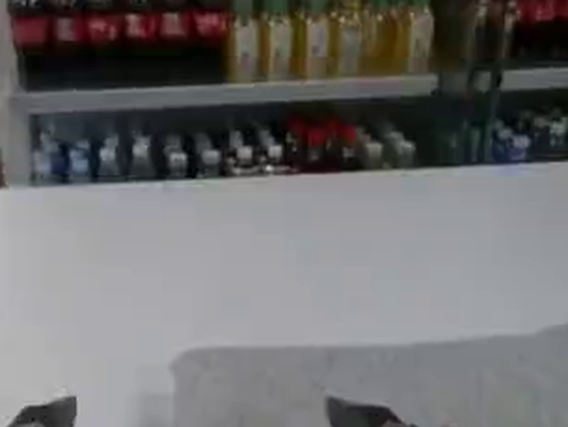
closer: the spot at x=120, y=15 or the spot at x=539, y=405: spot at x=539, y=405
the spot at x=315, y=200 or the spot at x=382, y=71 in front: spot at x=315, y=200
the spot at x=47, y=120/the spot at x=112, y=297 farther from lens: spot at x=47, y=120
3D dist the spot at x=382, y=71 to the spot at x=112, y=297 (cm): 110.4
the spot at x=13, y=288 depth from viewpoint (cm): 38.1
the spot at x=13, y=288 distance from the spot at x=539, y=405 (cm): 30.8
